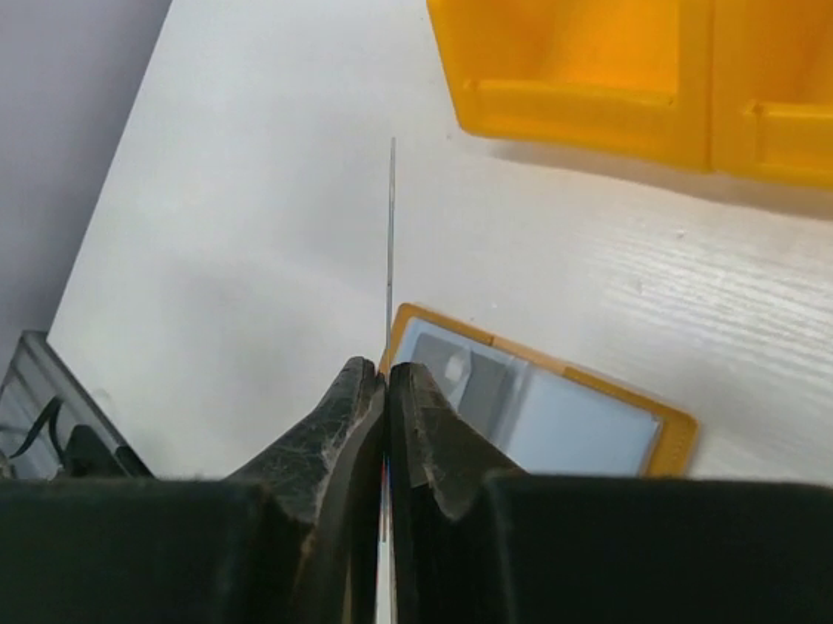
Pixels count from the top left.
Which half of a mirrored copy of this photo contains the part of the orange three-compartment tray located at (574, 95), right or left?
[a] right [b] left
Answer: b
If the tan card holder located at (663, 442) were slid straight up to the top edge of the photo, would it still be in the right half?
[a] no [b] yes
Answer: b
